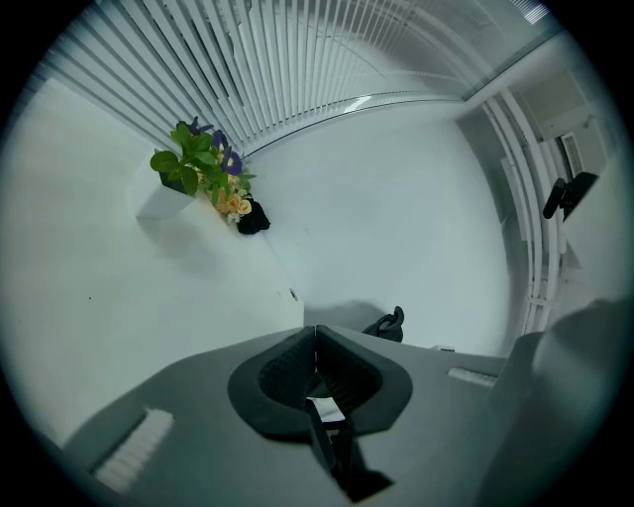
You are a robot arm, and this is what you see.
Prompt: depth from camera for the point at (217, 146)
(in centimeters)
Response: 12.9 cm

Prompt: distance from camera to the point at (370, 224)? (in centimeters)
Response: 77.6 cm

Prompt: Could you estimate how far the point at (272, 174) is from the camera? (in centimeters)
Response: 61.4 cm

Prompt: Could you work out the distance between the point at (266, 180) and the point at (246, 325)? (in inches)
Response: 24.4 in

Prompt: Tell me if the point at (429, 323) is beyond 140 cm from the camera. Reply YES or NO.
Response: NO

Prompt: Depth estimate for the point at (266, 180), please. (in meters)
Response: 0.636 m

